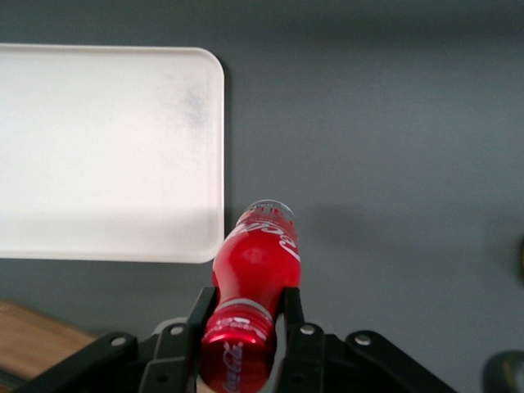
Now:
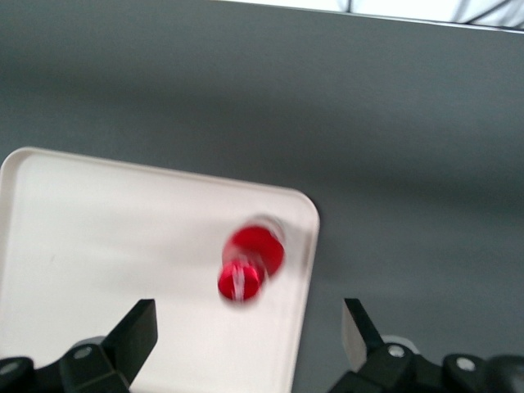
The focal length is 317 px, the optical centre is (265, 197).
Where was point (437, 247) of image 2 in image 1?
[345, 95]
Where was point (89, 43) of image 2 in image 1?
out of view
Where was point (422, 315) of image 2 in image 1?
[338, 161]
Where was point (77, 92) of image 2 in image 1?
out of view
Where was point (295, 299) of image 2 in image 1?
[221, 162]
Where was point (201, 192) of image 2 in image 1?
[115, 72]
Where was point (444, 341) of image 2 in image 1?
[361, 182]
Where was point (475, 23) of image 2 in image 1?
out of view
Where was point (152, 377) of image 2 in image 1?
[104, 252]
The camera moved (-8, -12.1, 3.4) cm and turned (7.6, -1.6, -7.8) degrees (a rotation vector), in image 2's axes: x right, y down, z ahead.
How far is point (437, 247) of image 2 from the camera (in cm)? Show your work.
Match in image 1: (345, 95)
Lens distortion: small
Corrected for the turn = (345, 95) rotated by (-7.6, 1.6, 7.8) degrees = (362, 151)
Shift in y = 151 - 247 = -96 px
Pixels from centre = 151 - 197 = -46 px
Depth = (focal length * move down - pixels from centre * move ahead) / shift = (317 * (-12.1) - (-46) * 3.4) / (-96) = (-3835.7 - (-156.4)) / (-96) = -3679.3 / (-96) = 38.3 cm
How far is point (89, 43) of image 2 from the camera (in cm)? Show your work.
Match in image 1: out of view, so can't triangulate
Estimated depth ~ 38.5 cm
